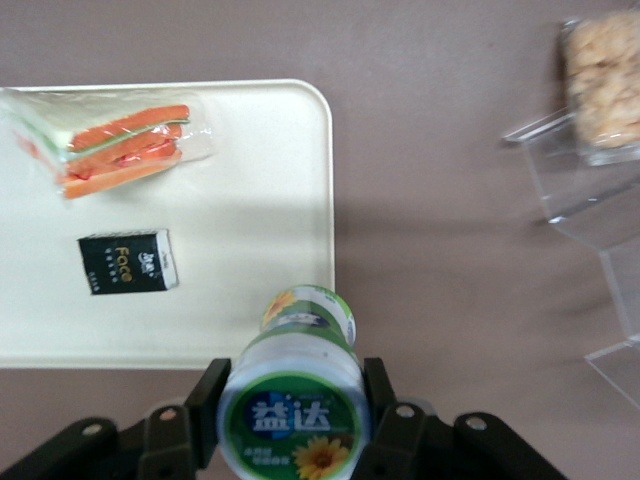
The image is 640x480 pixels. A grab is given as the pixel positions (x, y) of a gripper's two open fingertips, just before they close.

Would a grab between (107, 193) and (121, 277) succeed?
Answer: No

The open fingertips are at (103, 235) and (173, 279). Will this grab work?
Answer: No

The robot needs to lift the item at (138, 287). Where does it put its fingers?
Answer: [[126, 218], [142, 294]]

